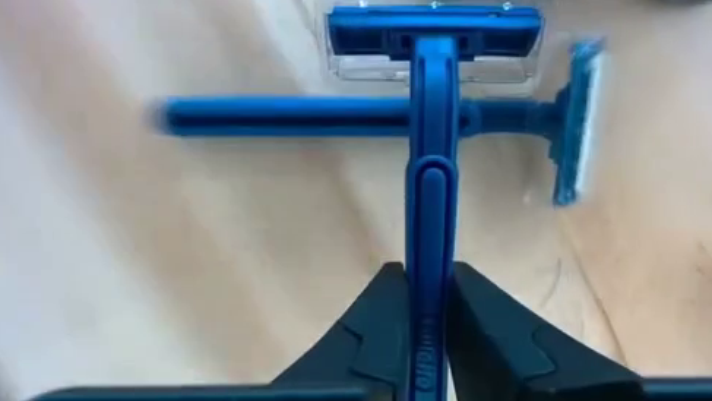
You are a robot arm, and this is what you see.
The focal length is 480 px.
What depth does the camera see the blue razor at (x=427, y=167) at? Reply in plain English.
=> The blue razor at (x=427, y=167) lies at roughly 3.5 in from the camera.
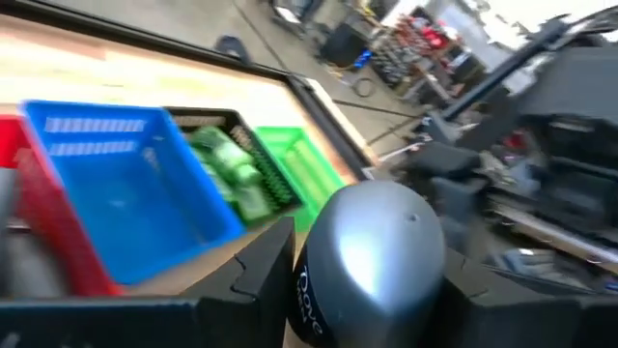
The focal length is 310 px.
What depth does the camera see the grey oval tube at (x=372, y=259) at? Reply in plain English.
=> The grey oval tube at (x=372, y=259) lies at roughly 2.6 in from the camera.
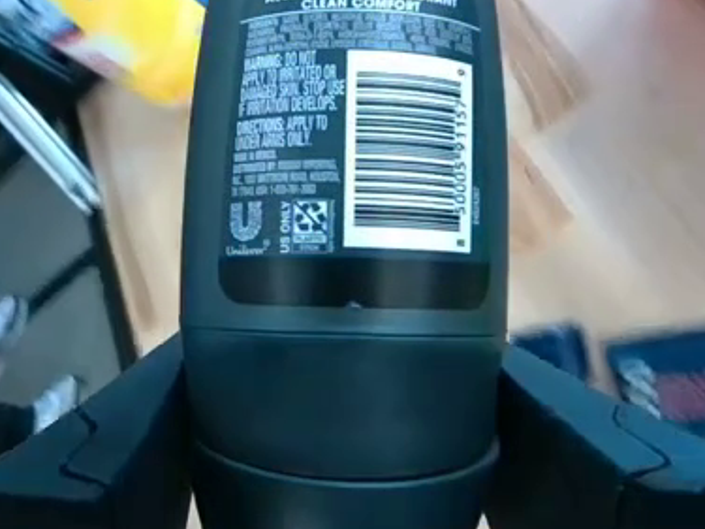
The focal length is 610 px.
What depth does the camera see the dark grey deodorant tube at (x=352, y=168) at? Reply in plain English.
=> The dark grey deodorant tube at (x=352, y=168) lies at roughly 2.9 in from the camera.
